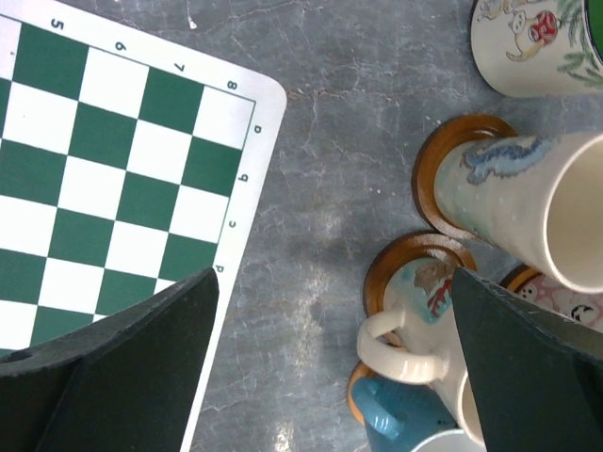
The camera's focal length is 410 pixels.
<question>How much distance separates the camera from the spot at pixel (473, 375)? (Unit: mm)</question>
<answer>120 mm</answer>
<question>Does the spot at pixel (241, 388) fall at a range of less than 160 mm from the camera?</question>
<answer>no</answer>
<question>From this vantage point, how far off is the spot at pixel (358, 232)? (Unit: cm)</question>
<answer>34.3 cm</answer>
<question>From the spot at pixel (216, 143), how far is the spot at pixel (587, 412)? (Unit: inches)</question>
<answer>11.1 in</answer>
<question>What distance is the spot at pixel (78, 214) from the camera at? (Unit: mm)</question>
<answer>300 mm</answer>
